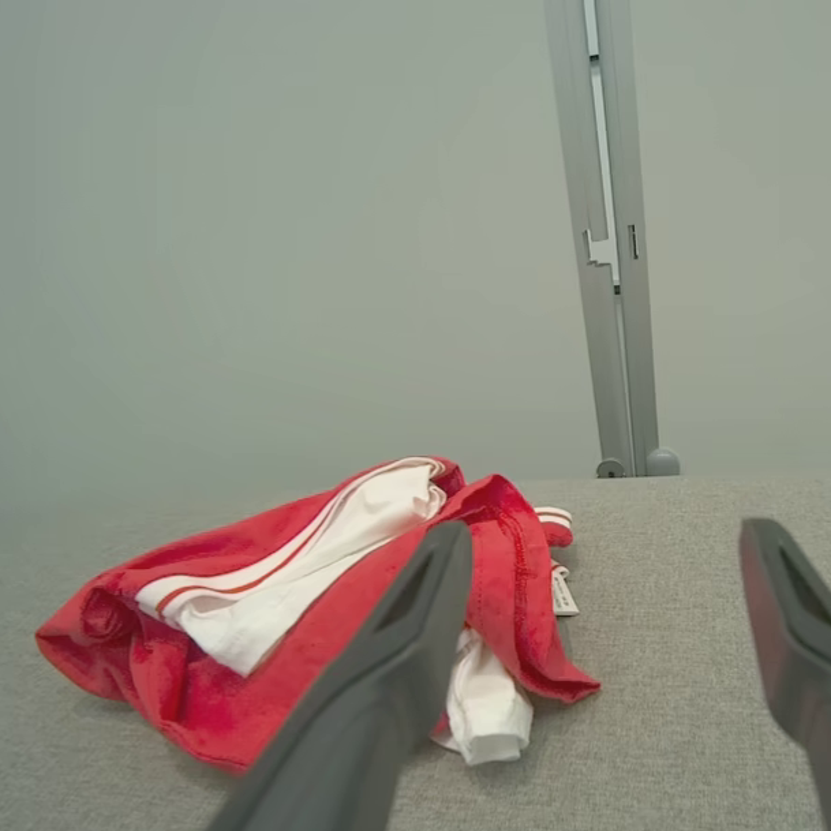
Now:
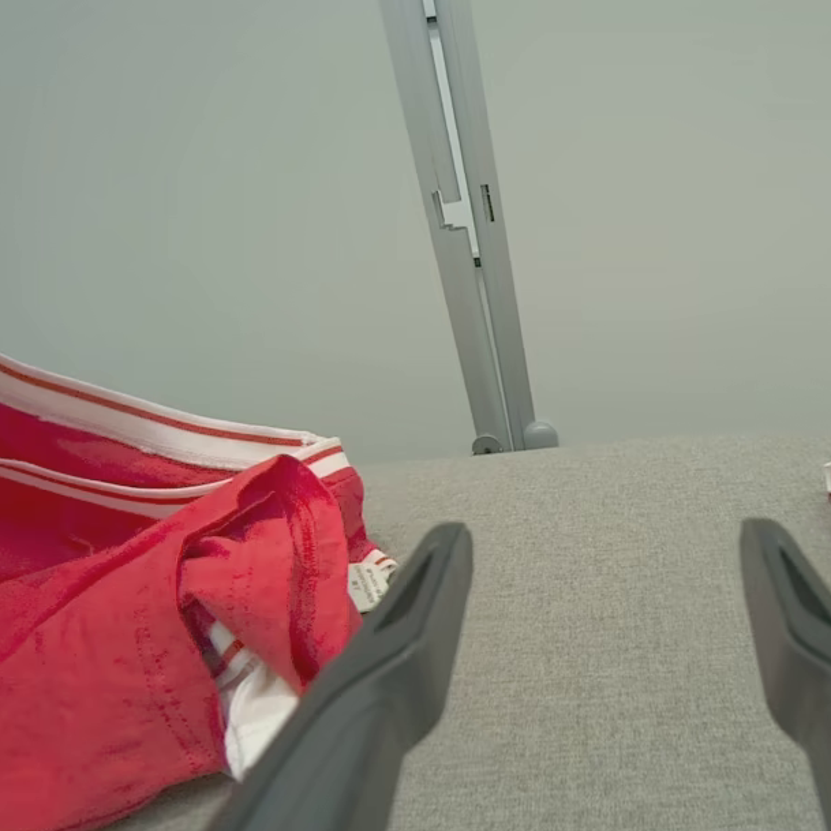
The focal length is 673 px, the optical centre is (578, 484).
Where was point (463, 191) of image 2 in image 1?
[610, 230]
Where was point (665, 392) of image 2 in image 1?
[790, 427]
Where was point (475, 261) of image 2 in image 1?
[615, 291]
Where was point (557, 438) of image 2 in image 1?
[679, 466]
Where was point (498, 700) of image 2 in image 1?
[675, 702]
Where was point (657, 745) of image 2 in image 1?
hidden
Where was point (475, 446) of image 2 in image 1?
[600, 469]
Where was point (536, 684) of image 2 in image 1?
[709, 691]
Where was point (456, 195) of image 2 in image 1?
[604, 234]
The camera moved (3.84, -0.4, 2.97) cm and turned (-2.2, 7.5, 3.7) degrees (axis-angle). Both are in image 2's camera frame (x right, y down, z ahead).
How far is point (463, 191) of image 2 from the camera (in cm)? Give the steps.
Same point in image 1: (610, 230)
Lens distortion: small
Without the rotation = (610, 230) rotated by (2.2, -7.5, -3.7) degrees = (504, 200)
Shift in x = 504 - 463 = 41 px
Pixels from centre = 504 - 578 = -74 px
Depth = (focal length × move right - pixels from centre × move ahead) / shift = (673 × 3.84 - (-74) × 2.97) / 41 = (2584.32 - (-219.78)) / 41 = 2804.1 / 41 = 68.4 cm
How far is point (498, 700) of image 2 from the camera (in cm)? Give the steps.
Same point in image 1: (675, 702)
Lens distortion: small
Without the rotation = (675, 702) rotated by (2.2, -7.5, -3.7) degrees = (598, 668)
Shift in x = 598 - 498 = 100 px
Pixels from centre = 598 - 578 = 20 px
Depth = (focal length × move right - pixels from centre × move ahead) / shift = (673 × 3.84 - 20 × 2.97) / 100 = (2584.32 - 59.4) / 100 = 2524.92 / 100 = 25.2 cm
